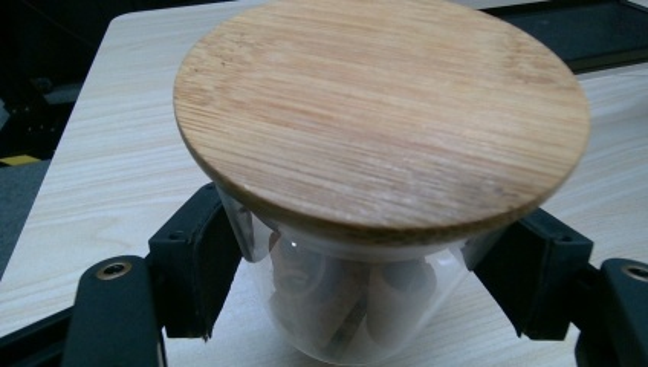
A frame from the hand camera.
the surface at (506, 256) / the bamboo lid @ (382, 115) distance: 5.1 cm
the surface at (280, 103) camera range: 5.7 cm
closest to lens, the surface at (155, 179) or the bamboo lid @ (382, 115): the bamboo lid @ (382, 115)
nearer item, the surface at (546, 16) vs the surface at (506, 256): the surface at (506, 256)
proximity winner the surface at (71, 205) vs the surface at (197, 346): the surface at (197, 346)
